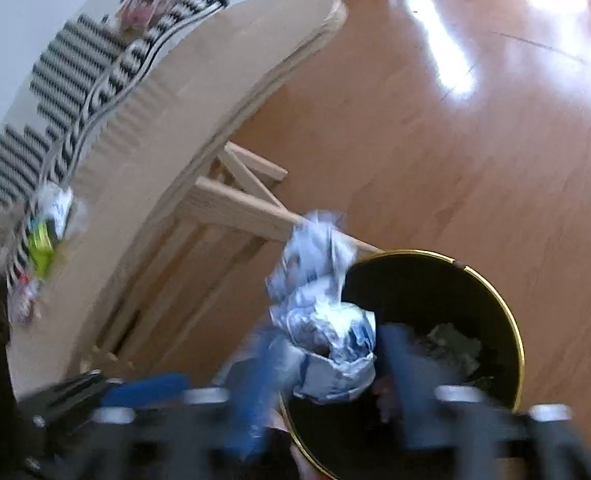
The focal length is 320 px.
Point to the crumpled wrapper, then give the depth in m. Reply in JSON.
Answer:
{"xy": [323, 328], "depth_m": 0.110}

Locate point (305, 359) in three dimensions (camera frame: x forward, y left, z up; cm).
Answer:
(11.0, -0.3, -4.3)

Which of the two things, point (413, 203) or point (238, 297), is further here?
point (238, 297)

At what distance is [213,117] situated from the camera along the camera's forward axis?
0.816ft

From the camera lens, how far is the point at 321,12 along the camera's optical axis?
0.246 m

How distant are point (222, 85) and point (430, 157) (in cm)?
54.0

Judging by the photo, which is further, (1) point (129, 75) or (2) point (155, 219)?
(1) point (129, 75)

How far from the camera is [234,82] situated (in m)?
0.261

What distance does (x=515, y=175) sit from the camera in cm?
52.9

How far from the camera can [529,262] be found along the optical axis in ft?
1.499

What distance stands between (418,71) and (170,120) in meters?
0.781

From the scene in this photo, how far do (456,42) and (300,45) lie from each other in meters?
0.872

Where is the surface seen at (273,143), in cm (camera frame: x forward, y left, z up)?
(99.1, 7.6, 31.0)

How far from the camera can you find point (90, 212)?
1.237 ft

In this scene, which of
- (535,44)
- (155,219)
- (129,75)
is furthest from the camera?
(129,75)

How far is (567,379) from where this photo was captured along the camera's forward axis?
33.7 cm

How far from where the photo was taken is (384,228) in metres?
0.652

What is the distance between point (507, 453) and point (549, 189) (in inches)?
25.12
